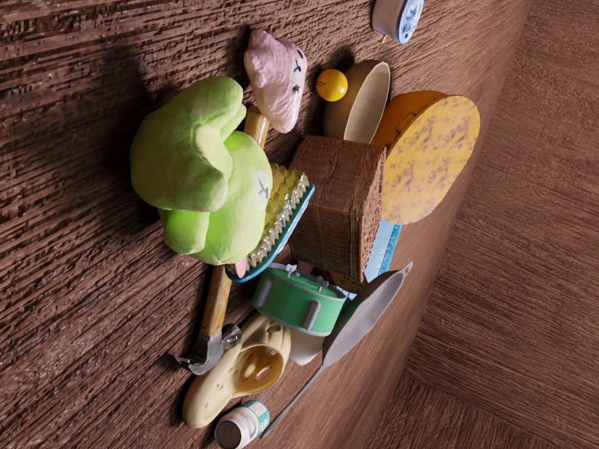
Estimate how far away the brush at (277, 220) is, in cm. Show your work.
Edges: (296, 170), (245, 281)
Real size across the view ≈ 13.2 cm
Size in the image = √((296 - 245)² + (281 - 170)²) = 122 px
Focal length ≈ 630 px
Depth = focal length · real size / size in the image = 630 · 13.2 / 122 = 68.2 cm
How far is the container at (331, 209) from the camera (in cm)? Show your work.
Edges: (339, 139), (330, 273)
Real size across the view ≈ 18.3 cm
Size in the image = √((339 - 330)² + (273 - 139)²) = 134 px
Depth = focal length · real size / size in the image = 630 · 18.3 / 134 = 86.0 cm
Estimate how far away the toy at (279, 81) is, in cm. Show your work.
Edges: (281, 37), (281, 133)
Real size across the view ≈ 9.5 cm
Size in the image = 133 - 37 = 96 px
Depth = focal length · real size / size in the image = 630 · 9.5 / 96 = 62.3 cm
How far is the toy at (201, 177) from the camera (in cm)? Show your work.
Edges: (210, 77), (210, 264)
Real size across the view ≈ 16.2 cm
Size in the image = 264 - 77 = 187 px
Depth = focal length · real size / size in the image = 630 · 16.2 / 187 = 54.6 cm
